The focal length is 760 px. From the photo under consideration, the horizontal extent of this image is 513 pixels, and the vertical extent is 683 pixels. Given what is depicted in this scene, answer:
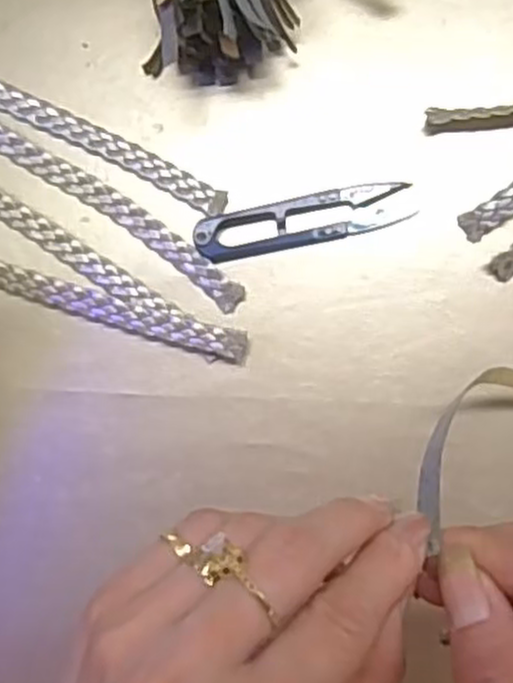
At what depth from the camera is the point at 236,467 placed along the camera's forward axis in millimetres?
348

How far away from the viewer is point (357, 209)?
0.35 m

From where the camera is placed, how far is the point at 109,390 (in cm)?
35.6

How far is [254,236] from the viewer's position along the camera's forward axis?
349 millimetres

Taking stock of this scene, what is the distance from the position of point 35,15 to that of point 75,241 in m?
0.11

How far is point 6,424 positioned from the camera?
355mm

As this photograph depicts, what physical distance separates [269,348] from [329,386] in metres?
0.03

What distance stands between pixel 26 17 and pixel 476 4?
0.711 ft

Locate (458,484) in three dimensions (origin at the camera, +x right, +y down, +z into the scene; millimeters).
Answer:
(92, 65, 343)

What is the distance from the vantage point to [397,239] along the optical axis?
0.35 metres

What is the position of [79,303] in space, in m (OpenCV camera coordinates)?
(-0.080, -0.018, 0.349)

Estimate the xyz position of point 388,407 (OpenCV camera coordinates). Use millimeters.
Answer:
(61, 30, 347)

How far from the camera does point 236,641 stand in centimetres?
17.6

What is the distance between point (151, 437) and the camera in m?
0.35

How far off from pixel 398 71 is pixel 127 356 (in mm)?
188

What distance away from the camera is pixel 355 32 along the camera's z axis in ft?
1.18

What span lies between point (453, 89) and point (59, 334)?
21.8 centimetres

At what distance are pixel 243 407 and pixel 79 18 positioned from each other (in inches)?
7.96
